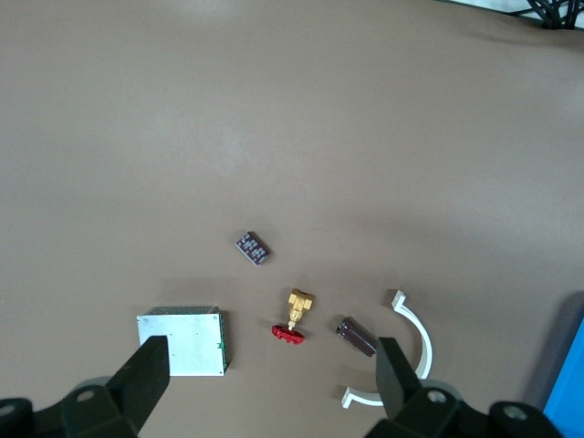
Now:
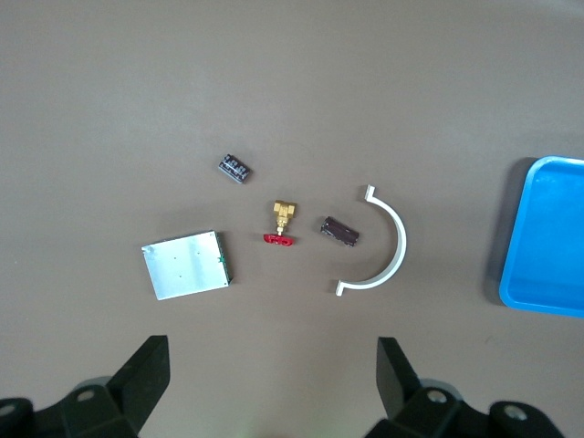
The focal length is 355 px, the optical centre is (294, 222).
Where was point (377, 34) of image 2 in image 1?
[435, 129]
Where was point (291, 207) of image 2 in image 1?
[308, 301]
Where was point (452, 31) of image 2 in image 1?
[520, 139]
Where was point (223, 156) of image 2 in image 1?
[242, 232]
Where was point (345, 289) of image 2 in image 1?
[353, 402]
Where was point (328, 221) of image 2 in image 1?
[346, 323]
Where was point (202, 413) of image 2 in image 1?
out of view
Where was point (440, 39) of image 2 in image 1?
[505, 146]
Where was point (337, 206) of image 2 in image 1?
[359, 306]
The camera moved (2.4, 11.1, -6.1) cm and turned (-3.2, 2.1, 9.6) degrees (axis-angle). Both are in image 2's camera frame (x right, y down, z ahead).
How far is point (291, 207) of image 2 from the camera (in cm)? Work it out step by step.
In image 1: (308, 301)
Lens distortion: small
Corrected for the turn = (308, 301) rotated by (3.2, -2.1, -9.6) degrees = (306, 278)
Disparity in y = 278 − 207 = 71 px
Pixels from centre = 278 − 222 = 56 px
Depth = (focal length × move down − pixels from centre × move ahead) ÷ disparity = (355 × 11.1 − 56 × (-6.1)) ÷ 71 = (3940.5 − (-341.6)) ÷ 71 = 4282.1 ÷ 71 = 60.3 cm
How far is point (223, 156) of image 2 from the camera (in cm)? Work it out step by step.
In image 1: (242, 232)
Lens distortion: small
Corrected for the turn = (242, 232) rotated by (3.2, -2.1, -9.6) degrees = (229, 222)
Disparity in y = 222 − 156 = 66 px
Pixels from centre = 222 − 222 = 0 px
Depth = (focal length × move down − pixels from centre × move ahead) ÷ disparity = (355 × 11.1 − 0 × (-6.1)) ÷ 66 = (3940.5 − 0) ÷ 66 = 3940.5 ÷ 66 = 59.7 cm
